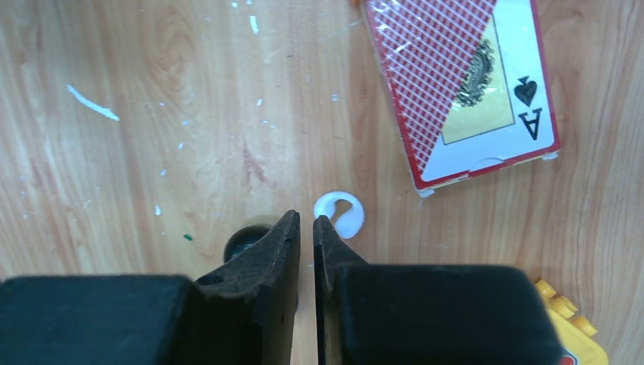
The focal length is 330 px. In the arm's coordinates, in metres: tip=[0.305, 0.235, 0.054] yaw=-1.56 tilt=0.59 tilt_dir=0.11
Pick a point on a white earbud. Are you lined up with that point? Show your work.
White earbud: at (349, 222)
Spot straight below the gripper: (313, 192)
Offset right in the image ~ 0.020 m
Offset up in the image ~ -0.012 m
Image right, in the arm's axes = (cos(yaw), sin(yaw)) = (cos(-1.56), sin(-1.56)) = (0.011, -1.000)
Image up, in the arm's axes = (-sin(yaw), cos(yaw)) = (1.000, 0.011)
Move = offset right * image right + offset up * image up = 0.020 * (0.011, -1.000) + (-0.012) * (1.000, 0.011) = (-0.012, -0.020) m
New position = tip + move = (0.305, 0.235) + (-0.012, -0.020) = (0.293, 0.215) m
Distance to move = sqrt((-0.012)**2 + (-0.020)**2) = 0.023 m
Lined up (within 0.02 m)? 0.023 >= 0.02, so no
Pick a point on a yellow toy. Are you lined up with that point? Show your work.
Yellow toy: at (576, 330)
Spot straight below the gripper: (313, 192)
Offset right in the image ~ 0.131 m
Offset up in the image ~ -0.057 m
Image right, in the arm's axes = (cos(yaw), sin(yaw)) = (cos(-1.56), sin(-1.56)) = (0.011, -1.000)
Image up, in the arm's axes = (-sin(yaw), cos(yaw)) = (1.000, 0.011)
Move = offset right * image right + offset up * image up = 0.131 * (0.011, -1.000) + (-0.057) * (1.000, 0.011) = (-0.056, -0.132) m
New position = tip + move = (0.305, 0.235) + (-0.056, -0.132) = (0.249, 0.103) m
Distance to move = sqrt((-0.056)**2 + (-0.132)**2) = 0.143 m
Lined up (within 0.02 m)? 0.143 >= 0.02, so no
